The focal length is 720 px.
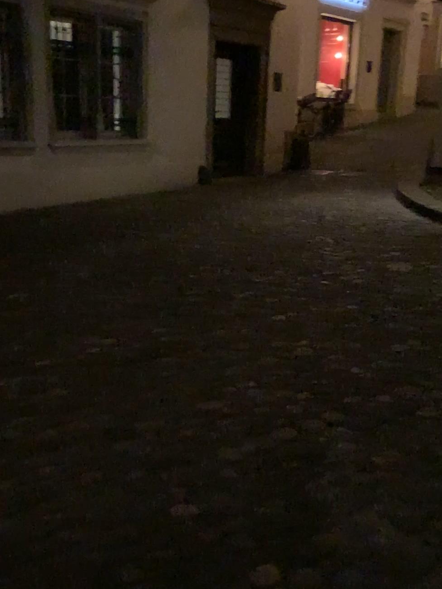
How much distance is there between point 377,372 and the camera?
3501 millimetres

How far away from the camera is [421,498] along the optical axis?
2.43 m

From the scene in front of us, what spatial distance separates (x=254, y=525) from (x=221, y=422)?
0.73m

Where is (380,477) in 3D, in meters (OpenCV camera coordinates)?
(0.57, 0.65, 2.55)

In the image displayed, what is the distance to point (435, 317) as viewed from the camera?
4375mm

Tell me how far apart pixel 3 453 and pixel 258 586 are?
3.87ft

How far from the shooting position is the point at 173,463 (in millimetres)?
2622

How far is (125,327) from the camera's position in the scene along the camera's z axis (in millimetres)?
4101

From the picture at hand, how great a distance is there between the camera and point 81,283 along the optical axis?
4967 mm

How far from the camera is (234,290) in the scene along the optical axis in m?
4.92

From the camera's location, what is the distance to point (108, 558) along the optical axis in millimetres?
2082

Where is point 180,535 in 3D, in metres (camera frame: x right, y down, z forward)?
(-0.13, 0.75, 2.20)

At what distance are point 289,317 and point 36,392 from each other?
5.55ft

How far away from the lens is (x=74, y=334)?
3.97 meters

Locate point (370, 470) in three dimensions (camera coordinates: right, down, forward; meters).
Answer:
(0.54, 0.64, 2.60)
